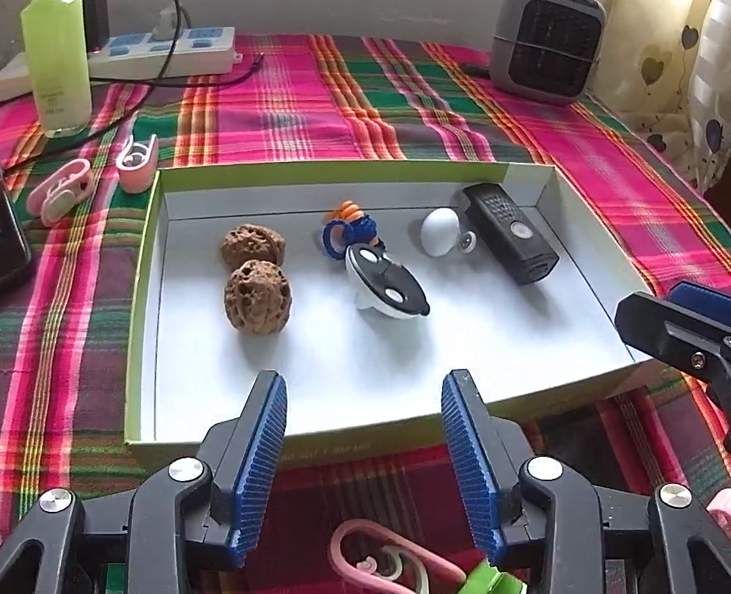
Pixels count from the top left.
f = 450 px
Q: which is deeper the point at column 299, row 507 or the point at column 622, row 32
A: point at column 622, row 32
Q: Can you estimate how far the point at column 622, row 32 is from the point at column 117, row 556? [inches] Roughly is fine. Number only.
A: 33
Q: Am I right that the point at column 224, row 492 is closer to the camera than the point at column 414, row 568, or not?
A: yes
